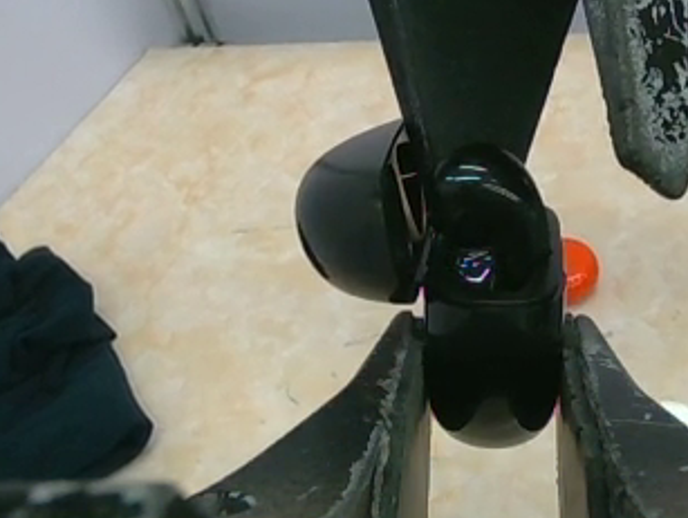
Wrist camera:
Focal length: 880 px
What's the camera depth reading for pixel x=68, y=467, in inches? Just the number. 20.3
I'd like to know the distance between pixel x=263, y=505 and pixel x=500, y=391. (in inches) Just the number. 2.4
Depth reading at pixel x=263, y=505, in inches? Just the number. 3.1
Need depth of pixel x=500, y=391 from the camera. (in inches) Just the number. 5.1
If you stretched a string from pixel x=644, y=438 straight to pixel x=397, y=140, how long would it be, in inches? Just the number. 2.4
